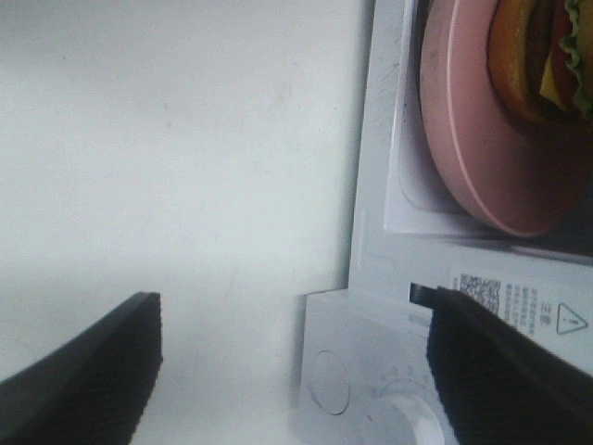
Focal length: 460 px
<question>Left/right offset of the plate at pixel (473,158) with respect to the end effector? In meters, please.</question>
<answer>Right: 0.124 meters.</answer>
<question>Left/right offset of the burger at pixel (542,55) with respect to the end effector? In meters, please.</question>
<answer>Right: 0.168 meters.</answer>
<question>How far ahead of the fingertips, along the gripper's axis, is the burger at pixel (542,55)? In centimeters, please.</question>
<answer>~22.0 centimeters.</answer>
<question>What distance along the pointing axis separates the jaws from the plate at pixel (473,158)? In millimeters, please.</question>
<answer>~201 millimeters.</answer>
